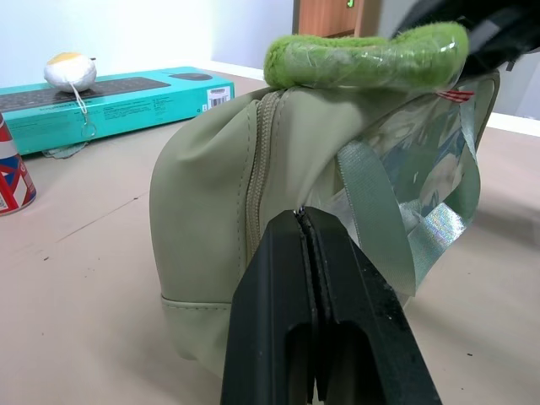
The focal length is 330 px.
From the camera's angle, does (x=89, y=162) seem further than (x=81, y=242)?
Yes

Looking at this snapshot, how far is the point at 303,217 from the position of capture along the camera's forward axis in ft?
0.304

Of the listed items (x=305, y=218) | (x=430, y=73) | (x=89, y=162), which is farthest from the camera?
(x=89, y=162)

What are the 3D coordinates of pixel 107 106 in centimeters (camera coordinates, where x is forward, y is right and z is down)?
(43.7, -21.6, -12.5)

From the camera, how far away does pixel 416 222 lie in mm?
210

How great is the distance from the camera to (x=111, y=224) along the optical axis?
310mm

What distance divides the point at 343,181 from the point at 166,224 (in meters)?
0.072

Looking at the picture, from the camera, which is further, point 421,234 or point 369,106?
point 421,234

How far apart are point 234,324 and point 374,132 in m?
0.104

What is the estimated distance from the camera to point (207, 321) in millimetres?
144

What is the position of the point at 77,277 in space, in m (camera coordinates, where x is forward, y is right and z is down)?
(0.255, -0.150, 0.058)

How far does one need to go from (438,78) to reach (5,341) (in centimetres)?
28.1

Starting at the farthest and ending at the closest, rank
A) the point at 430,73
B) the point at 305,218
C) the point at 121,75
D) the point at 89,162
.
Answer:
the point at 121,75, the point at 89,162, the point at 430,73, the point at 305,218

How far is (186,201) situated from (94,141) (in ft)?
1.330

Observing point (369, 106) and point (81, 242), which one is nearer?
point (369, 106)

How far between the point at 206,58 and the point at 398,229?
89.7 cm

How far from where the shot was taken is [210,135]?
0.430 ft

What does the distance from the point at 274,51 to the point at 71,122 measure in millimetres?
384

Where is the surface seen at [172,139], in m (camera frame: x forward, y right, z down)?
(0.135, -0.040, -0.025)

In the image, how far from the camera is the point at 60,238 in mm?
295

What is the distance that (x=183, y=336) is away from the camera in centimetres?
15.0

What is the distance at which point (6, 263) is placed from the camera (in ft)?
0.885

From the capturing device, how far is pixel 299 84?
128mm
